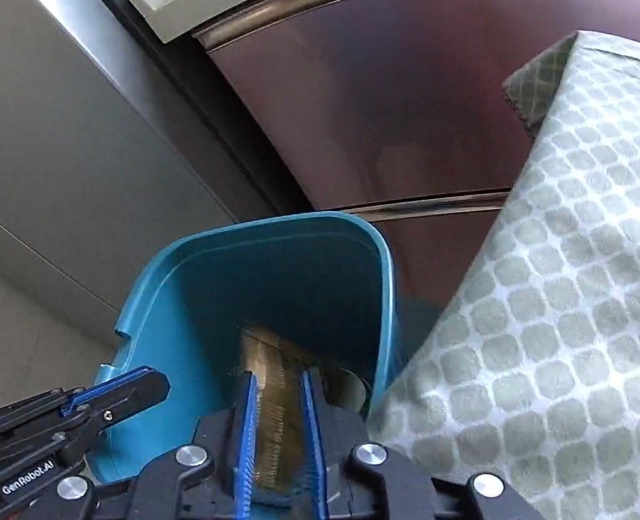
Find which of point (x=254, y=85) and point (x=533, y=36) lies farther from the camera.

Comparing how far point (x=254, y=85) and point (x=533, y=36) are from the camera, the farther is point (x=254, y=85).

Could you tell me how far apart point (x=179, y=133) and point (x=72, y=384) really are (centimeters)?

Measured point to point, point (x=179, y=133) and point (x=72, y=384) are 110.0 cm apart.

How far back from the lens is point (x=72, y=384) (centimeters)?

Point (x=72, y=384) lies at roughly 105.9 cm from the camera.

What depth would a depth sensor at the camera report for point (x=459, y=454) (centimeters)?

The z-distance from the camera to point (x=459, y=454) is 8.6 cm.

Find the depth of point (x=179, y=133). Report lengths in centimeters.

Point (x=179, y=133) sits 40.1 cm from the camera.

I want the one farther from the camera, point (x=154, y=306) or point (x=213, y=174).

Comparing point (x=213, y=174) and point (x=154, y=306), the more distant object is point (x=213, y=174).

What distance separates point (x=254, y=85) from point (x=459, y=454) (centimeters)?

The straight-line distance between point (x=254, y=85) and point (x=459, y=454) is 42.8 cm.

